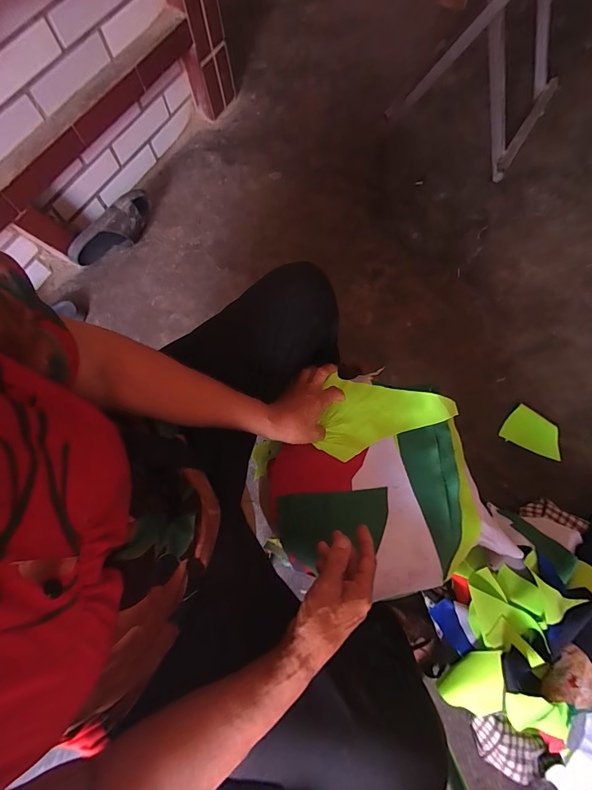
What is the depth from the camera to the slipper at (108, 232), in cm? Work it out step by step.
Opposite edges: (72, 261), (147, 195)
Actual size across the view ≈ 27.7 cm
Apparent size = √((147 − 72)² + (261 − 195)²) = 100 px
Focal length ≈ 340 px
Depth = focal length × actual size / apparent size = 340 × 27.7 / 100 = 94.2 cm
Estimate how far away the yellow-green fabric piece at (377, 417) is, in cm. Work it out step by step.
Opposite edges: (324, 387), (457, 414)
Actual size across the view ≈ 21.7 cm
Apparent size = √((457 − 324)² + (414 − 387)²) = 136 px
Depth = focal length × actual size / apparent size = 340 × 21.7 / 136 = 54.2 cm
